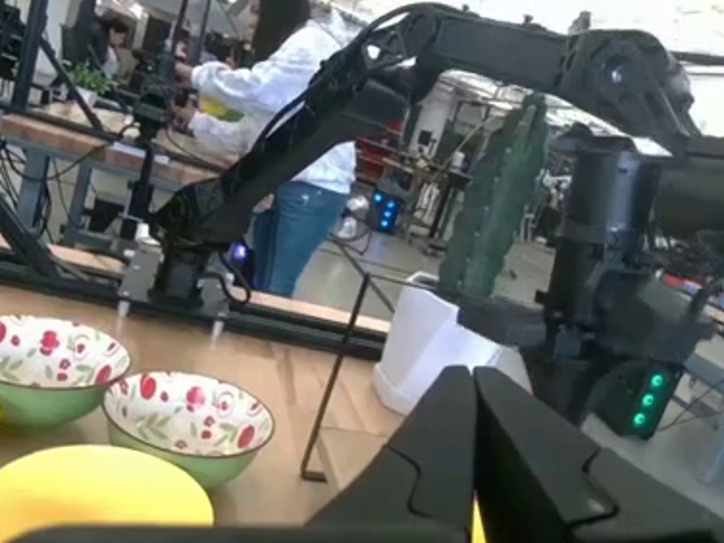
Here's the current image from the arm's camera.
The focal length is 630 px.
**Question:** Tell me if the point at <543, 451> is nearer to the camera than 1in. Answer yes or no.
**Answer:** No

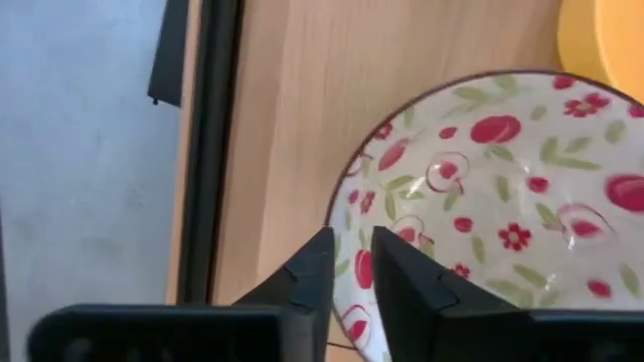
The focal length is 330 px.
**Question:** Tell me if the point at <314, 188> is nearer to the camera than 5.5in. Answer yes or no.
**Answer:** No

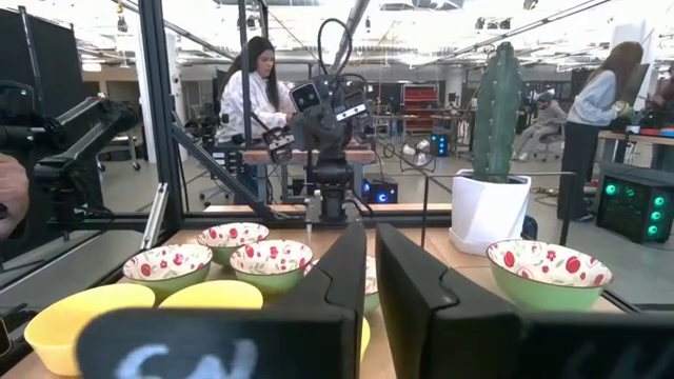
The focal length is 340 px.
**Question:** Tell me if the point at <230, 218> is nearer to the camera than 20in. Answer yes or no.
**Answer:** No

